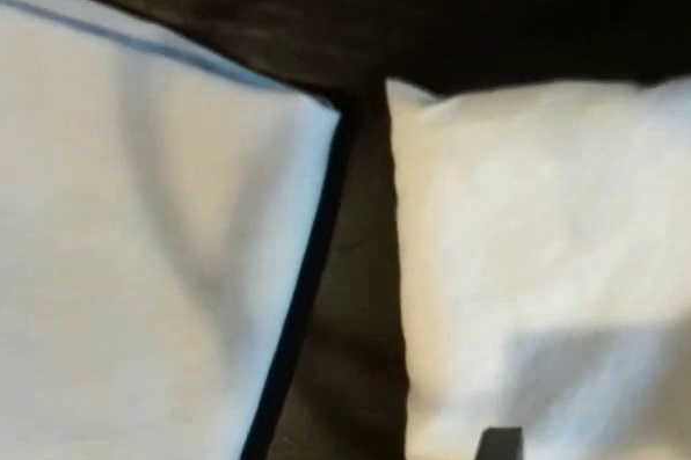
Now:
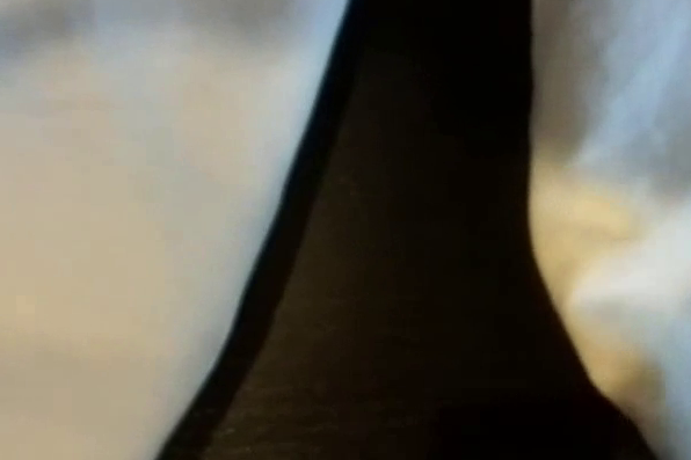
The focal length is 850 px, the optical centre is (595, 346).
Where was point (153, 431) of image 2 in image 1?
out of view
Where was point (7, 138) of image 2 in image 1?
[73, 444]
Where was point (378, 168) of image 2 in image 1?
[307, 437]
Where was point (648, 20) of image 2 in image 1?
[478, 342]
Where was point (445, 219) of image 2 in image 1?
out of view
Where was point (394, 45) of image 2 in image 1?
[315, 361]
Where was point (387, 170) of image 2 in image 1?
[313, 439]
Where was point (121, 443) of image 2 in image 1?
out of view
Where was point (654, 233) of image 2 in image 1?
out of view
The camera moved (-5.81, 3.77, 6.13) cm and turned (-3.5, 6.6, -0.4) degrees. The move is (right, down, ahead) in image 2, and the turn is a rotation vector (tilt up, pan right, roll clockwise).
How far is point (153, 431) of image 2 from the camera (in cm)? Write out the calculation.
In image 1: out of view, so can't triangulate
Depth by eye ≈ 12.7 cm
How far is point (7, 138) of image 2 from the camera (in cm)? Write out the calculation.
In image 1: (73, 444)
Lens distortion: small
Corrected for the turn = (73, 444) rotated by (3.5, -6.6, 0.4) degrees = (-70, 393)
Shift in y = 393 − 138 = 255 px
Pixels from centre = 393 − 346 = 47 px
Depth = (focal length × move down − pixels from centre × move ahead) / shift = (850 × 3.77 − 47 × 6.13) / 255 = (3204.5 − 288.11) / 255 = 2916.39 / 255 = 11.4 cm
